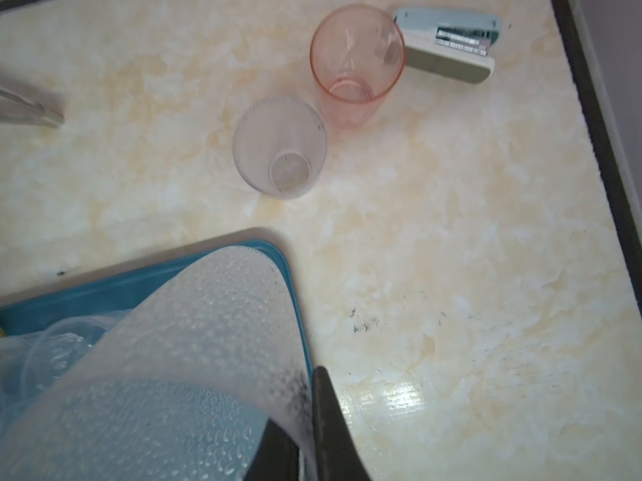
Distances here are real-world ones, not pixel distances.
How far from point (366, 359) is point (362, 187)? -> 165 mm
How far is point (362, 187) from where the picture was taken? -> 287 mm
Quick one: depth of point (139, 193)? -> 285 mm
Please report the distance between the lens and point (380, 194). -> 287 mm
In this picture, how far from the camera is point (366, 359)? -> 281 mm
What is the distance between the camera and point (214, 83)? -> 289 mm
